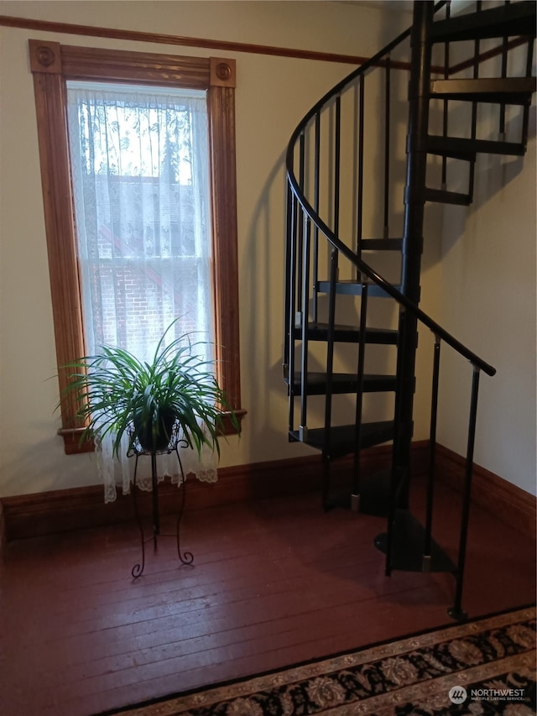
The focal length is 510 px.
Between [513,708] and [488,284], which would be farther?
[488,284]

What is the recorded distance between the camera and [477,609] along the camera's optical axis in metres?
1.98

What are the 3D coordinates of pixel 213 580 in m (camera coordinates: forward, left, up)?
(2.19, 0.24, -0.95)

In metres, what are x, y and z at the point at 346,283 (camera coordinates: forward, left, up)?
(2.38, -0.36, 0.35)

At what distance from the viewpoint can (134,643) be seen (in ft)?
6.03

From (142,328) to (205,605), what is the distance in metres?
1.30

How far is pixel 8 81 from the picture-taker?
7.22 ft

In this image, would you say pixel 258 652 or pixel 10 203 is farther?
pixel 10 203

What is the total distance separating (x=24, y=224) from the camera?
2318mm

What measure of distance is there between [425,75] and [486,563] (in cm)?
214

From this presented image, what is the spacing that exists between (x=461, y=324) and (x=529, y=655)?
1.68 meters

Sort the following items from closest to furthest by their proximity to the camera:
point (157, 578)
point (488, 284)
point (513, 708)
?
point (513, 708), point (157, 578), point (488, 284)

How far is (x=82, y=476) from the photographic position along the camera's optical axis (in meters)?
2.59

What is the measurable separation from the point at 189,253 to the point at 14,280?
2.67ft

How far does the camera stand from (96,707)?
1586 millimetres

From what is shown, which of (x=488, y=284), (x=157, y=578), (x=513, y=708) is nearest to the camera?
(x=513, y=708)

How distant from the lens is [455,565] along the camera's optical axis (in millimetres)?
2107

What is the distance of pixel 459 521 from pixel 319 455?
0.81 m

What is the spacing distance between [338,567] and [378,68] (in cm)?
253

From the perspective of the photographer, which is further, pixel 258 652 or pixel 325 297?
pixel 325 297

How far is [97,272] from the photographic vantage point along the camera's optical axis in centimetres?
244

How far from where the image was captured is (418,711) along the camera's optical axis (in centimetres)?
155

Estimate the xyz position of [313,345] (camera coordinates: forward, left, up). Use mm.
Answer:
(2867, -252, 71)
